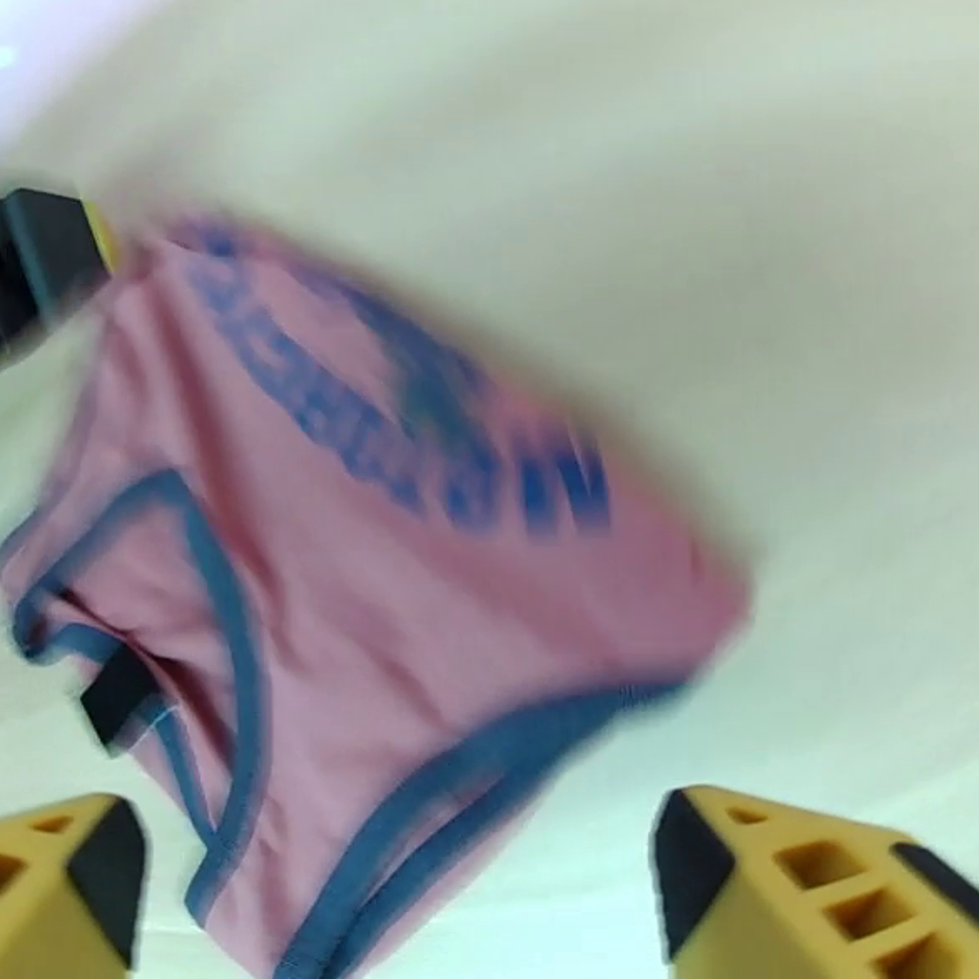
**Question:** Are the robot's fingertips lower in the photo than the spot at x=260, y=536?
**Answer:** yes

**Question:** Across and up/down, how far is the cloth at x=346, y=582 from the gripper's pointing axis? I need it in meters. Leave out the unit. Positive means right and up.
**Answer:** (-0.017, -0.060)

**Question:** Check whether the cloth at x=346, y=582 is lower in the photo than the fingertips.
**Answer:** no

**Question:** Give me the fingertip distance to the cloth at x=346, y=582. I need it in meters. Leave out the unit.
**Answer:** 0.163

